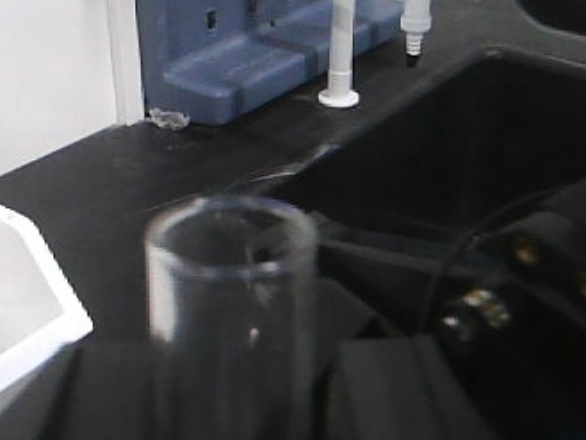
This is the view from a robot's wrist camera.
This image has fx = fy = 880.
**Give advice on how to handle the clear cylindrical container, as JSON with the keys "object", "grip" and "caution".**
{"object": "clear cylindrical container", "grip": "hold gently by the sides and keep upright", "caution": "may be fragile, so avoid squeezing hard or knocking the rim"}

**How far does the camera sit from the test tube at [234, 391]?**
Approximately 0.097 m.

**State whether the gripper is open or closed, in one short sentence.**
The gripper is partly open, with its two black fingers apart on either side of a clear cylinder.

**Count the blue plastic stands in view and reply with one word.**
One

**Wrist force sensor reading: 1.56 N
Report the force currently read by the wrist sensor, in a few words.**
1.56 N

